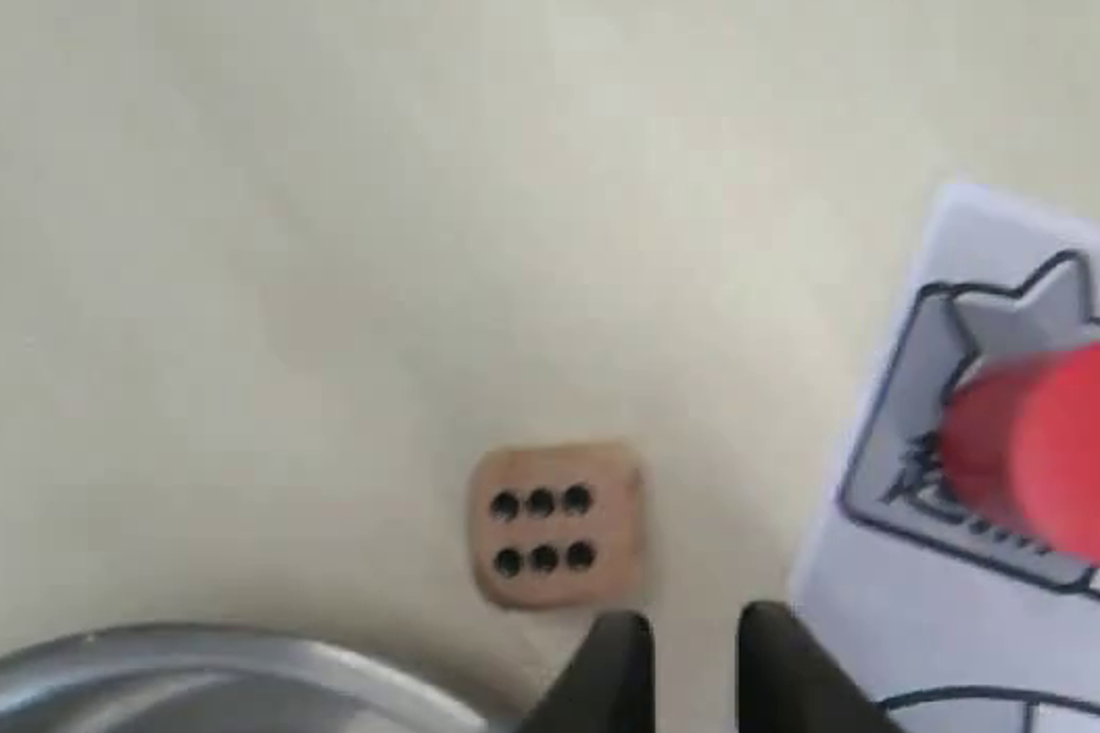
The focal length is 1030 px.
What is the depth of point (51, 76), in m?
0.212
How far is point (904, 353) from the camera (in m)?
0.207
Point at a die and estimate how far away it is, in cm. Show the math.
Pixel: (556, 510)
Edges: (555, 445), (555, 606)
Size in pixels = 606 - 445 = 161 px
True size ≈ 2.9 cm
Distance from the camera = focal length × true size / size in pixels = 1030 × 2.9 / 161 = 18.6 cm
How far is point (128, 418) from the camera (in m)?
0.215
